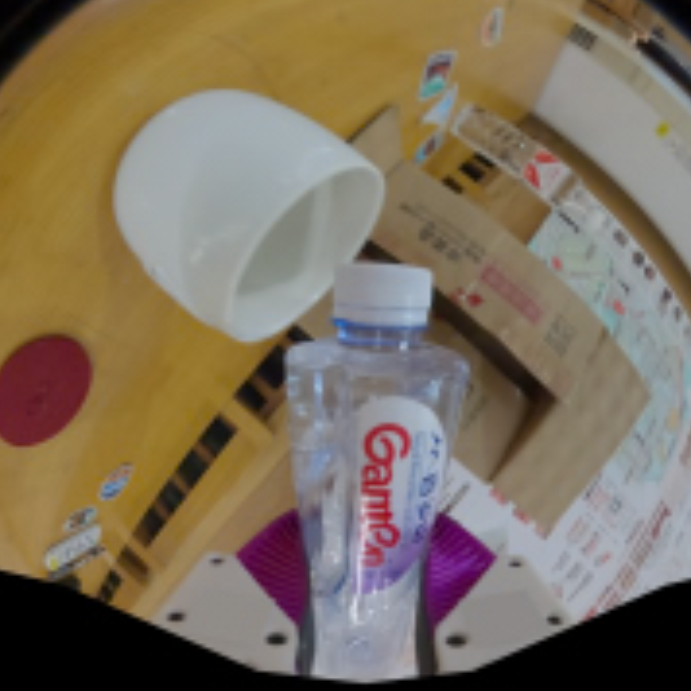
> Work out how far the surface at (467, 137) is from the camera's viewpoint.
359 millimeters.
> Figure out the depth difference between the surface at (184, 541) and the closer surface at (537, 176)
122 millimeters.
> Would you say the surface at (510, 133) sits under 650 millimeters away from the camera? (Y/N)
Y.
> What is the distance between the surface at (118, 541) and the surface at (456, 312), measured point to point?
597 millimeters.
